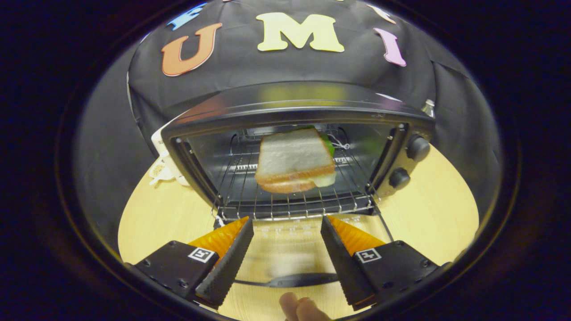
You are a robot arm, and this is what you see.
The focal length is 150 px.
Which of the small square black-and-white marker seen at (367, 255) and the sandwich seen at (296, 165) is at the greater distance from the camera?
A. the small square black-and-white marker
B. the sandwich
B. the sandwich
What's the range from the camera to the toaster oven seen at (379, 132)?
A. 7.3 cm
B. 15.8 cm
B. 15.8 cm
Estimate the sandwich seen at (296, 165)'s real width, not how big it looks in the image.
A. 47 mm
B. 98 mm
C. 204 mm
B. 98 mm
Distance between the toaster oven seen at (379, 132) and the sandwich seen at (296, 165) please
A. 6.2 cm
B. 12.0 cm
B. 12.0 cm
